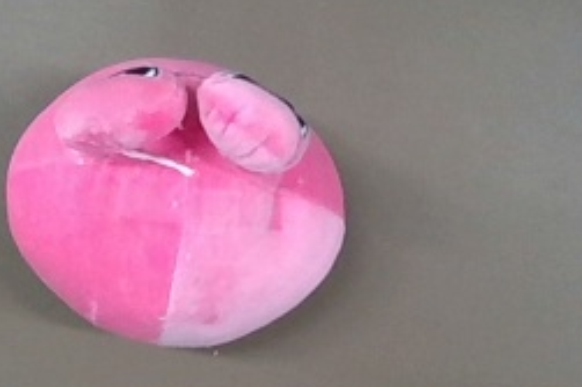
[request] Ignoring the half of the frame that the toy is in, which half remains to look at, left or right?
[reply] right
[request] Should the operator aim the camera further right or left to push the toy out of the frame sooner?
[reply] right
